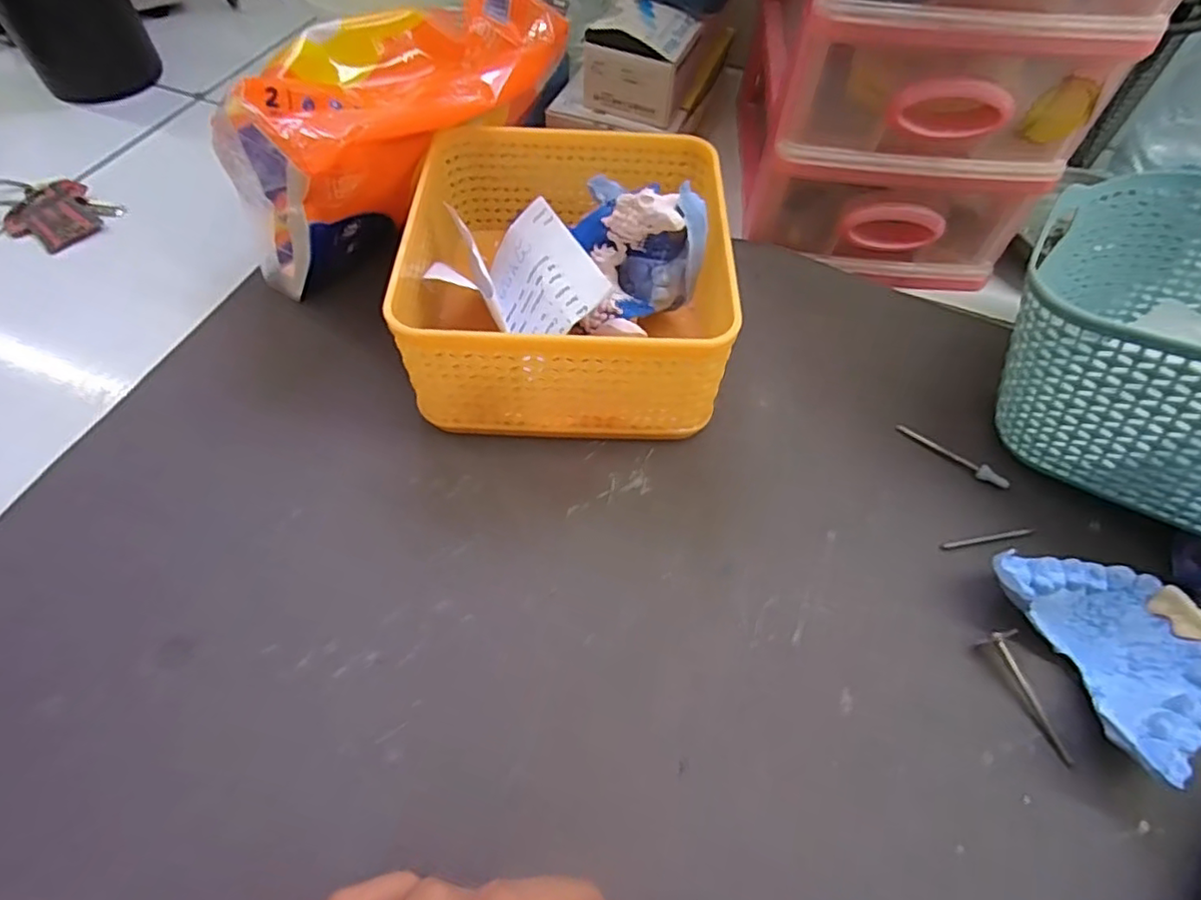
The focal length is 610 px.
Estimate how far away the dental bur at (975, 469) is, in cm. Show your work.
Edges: (896, 430), (1010, 485)
Physical size ~ 5.5 cm
Size in the image = sqrt((1010 - 896)**2 + (485 - 430)**2) = 127 px
Distance from the camera = focal length * physical size / size in the image = 610 * 5.5 / 127 = 26.4 cm
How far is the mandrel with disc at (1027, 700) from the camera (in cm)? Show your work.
Edges: (982, 641), (1073, 765)
Physical size ~ 5.3 cm
Size in the image = sqrt((1073 - 982)**2 + (765 - 641)**2) = 154 px
Distance from the camera = focal length * physical size / size in the image = 610 * 5.3 / 154 = 21.0 cm
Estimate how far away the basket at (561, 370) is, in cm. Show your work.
Edges: (382, 302), (741, 302)
Physical size ~ 16.1 cm
Size in the image = 741 - 382 = 359 px
Distance from the camera = focal length * physical size / size in the image = 610 * 16.1 / 359 = 27.4 cm
